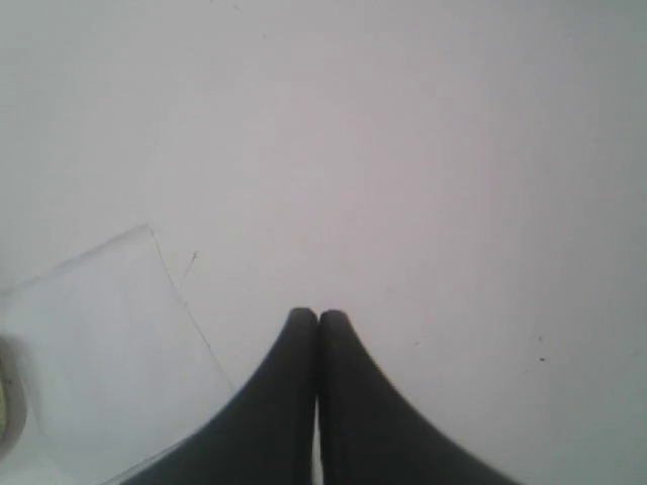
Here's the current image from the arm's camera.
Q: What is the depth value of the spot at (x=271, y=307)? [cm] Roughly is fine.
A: 34 centimeters
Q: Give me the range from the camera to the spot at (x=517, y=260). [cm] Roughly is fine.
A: 36 centimeters
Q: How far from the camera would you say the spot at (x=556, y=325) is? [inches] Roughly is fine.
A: 13 inches
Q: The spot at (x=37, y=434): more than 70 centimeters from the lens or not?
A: Nope
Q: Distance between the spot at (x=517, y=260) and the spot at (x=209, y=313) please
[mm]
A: 218 millimeters
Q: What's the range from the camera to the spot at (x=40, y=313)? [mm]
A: 338 millimeters
